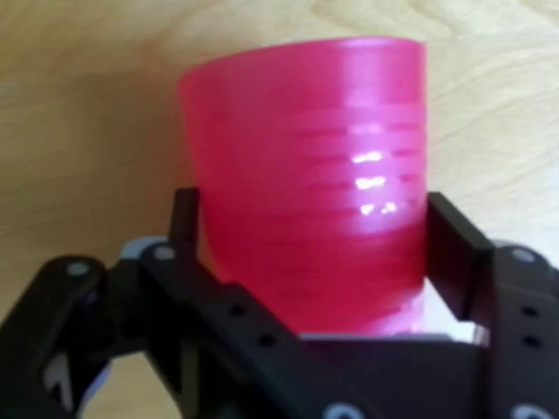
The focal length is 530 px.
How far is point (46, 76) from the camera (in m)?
0.201
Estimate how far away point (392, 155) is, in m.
0.136
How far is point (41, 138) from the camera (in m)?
0.196
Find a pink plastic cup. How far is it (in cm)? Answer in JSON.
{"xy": [306, 169], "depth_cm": 13.3}
